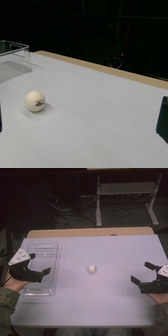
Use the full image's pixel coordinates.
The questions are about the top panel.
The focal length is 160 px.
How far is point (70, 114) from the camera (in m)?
0.302
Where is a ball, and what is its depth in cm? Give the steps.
Position in the image: (34, 100)
Endpoints: (35, 90), (35, 111)
Span in the image = 111 - 90 = 21 px
True span ≈ 4.0 cm
Depth = focal length * true span / span in the image = 160 * 4.0 / 21 = 30.5 cm
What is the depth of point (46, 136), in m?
0.253
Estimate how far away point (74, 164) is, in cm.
20.8
